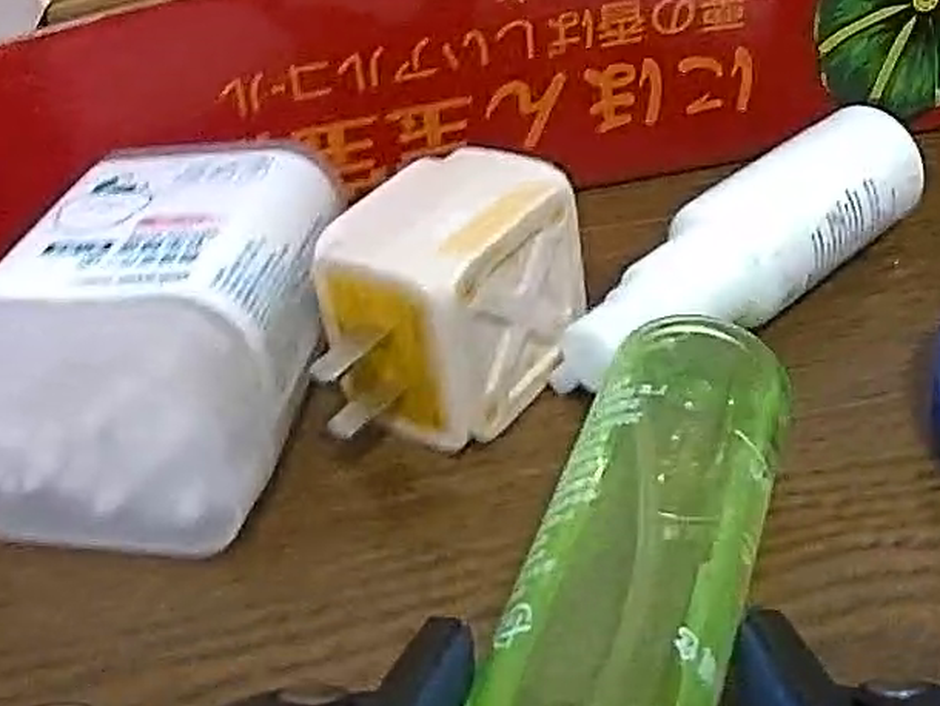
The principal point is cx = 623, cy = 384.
Question: Output the position of the white spray bottle relative to the camera: x, y, z in inches, axes x right, y down, z forward.
Answer: (1.3, -0.9, 8.8)

Question: Determine the 3D coordinates of the cream plug adapter in the camera frame, defined as x right, y down, z forward, and express them in inches.
Answer: (-1.1, -0.5, 7.6)

